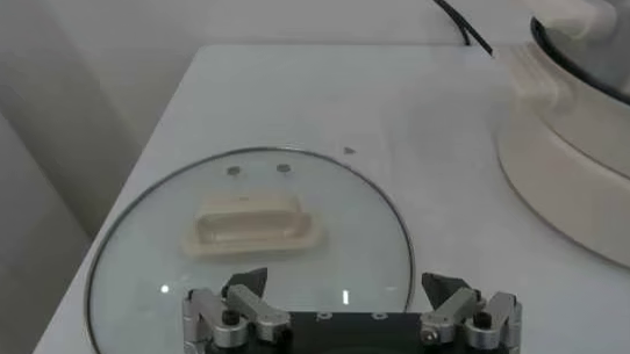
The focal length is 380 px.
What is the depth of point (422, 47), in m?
0.64
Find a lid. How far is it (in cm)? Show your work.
Position in the image: (262, 207)
Edges: (87, 325), (387, 199)
Apparent span = √((387 − 87)² + (325 − 199)²) = 325 px
Real span ≈ 28.5 cm
Depth = focal length × real span ÷ apparent span = 380 × 28.5 ÷ 325 = 33.3 cm
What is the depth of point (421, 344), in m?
0.15
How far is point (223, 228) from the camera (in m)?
0.32
